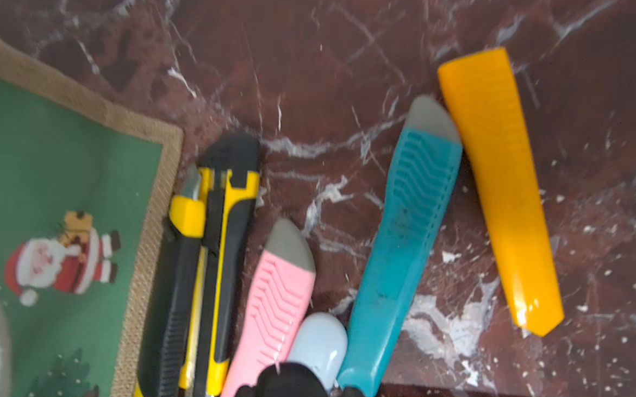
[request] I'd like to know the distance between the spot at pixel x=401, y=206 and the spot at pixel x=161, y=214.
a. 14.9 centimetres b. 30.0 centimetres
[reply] a
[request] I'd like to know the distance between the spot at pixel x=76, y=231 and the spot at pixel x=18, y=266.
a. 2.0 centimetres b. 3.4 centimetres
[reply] b
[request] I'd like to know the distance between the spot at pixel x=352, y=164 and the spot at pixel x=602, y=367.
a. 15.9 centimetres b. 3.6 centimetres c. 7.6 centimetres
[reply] a
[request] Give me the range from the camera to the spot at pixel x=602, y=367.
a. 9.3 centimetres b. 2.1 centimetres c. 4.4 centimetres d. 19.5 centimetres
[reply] d
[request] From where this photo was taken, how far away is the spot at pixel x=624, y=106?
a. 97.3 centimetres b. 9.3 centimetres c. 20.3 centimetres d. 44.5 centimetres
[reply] c
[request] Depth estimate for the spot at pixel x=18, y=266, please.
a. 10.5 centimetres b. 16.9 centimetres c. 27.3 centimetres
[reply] b
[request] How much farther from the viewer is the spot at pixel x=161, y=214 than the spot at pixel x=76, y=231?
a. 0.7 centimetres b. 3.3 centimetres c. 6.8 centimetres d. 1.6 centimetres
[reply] b
